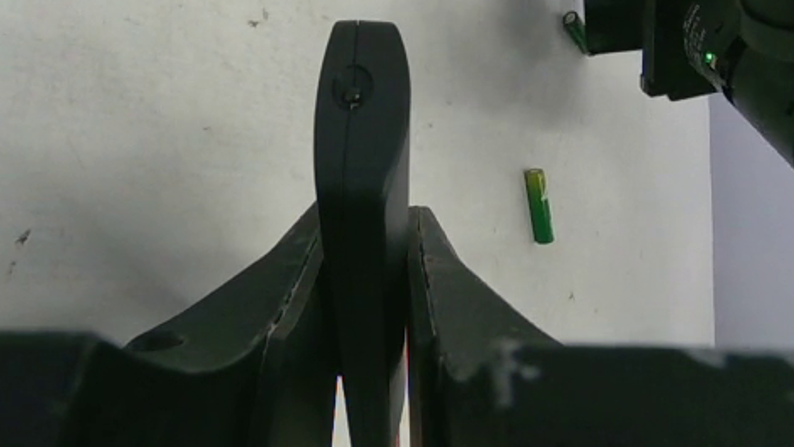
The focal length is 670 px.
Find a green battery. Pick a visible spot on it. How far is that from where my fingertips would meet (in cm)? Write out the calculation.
Where the fingertips would meet: pixel (373, 217), depth ≈ 14.9 cm
Green battery: pixel (531, 176), depth ≈ 37.6 cm
Forward = object depth − fingertip depth = 37.6 − 14.9 = 22.7 cm
Right of the fingertips ≈ 8.2 cm
Down from the fingertips ≈ 0.3 cm
Distance = √(forward² + right² + down²) = √(22.7² + 8.2² + 0.3²) = 24.1 cm
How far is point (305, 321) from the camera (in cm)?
8.7
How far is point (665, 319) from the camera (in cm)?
59.8
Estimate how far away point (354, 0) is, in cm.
26.5
